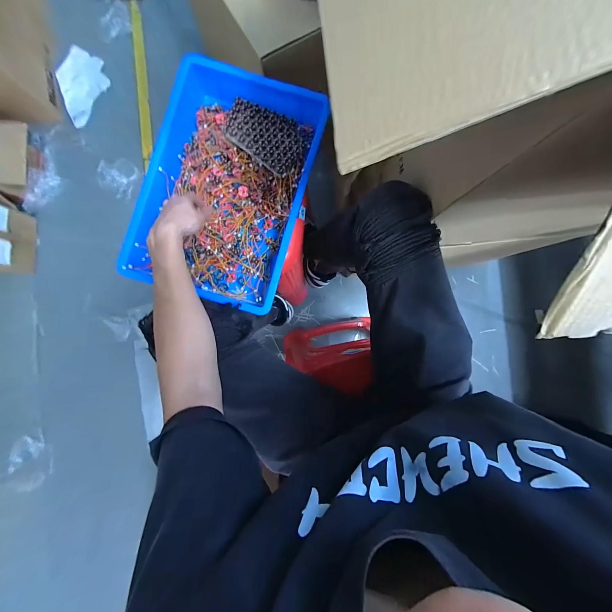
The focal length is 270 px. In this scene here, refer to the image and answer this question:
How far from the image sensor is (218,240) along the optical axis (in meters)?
0.55

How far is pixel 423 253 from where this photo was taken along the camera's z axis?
0.39 m

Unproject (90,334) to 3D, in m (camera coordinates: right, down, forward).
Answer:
(-1.086, 0.145, 1.344)

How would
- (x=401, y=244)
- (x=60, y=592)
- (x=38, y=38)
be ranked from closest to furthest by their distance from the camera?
1. (x=401, y=244)
2. (x=38, y=38)
3. (x=60, y=592)

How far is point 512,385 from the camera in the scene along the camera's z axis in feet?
3.38

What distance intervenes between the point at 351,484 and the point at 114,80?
1533mm

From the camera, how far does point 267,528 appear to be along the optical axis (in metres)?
0.23

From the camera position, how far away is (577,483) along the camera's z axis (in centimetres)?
18.4

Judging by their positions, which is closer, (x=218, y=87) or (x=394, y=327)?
(x=394, y=327)

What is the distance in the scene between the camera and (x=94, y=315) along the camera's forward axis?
1338mm

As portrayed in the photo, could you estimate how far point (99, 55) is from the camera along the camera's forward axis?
1.03 metres

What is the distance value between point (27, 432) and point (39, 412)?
0.08 m

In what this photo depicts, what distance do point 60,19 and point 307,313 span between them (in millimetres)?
1448

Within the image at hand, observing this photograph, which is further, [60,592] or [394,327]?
[60,592]

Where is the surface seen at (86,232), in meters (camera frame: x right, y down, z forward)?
(-0.989, -0.330, 1.201)

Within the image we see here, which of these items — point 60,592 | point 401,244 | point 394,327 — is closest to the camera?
point 401,244

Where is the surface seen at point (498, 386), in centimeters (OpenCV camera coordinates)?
(75.1, 31.3, 103.9)

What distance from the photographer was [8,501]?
93.1cm

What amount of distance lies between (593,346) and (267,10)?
1.49 metres

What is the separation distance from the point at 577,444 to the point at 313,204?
35.81 inches

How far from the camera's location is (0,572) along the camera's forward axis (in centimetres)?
94.9

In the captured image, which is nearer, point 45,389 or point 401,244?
point 401,244

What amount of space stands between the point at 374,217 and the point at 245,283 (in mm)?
293
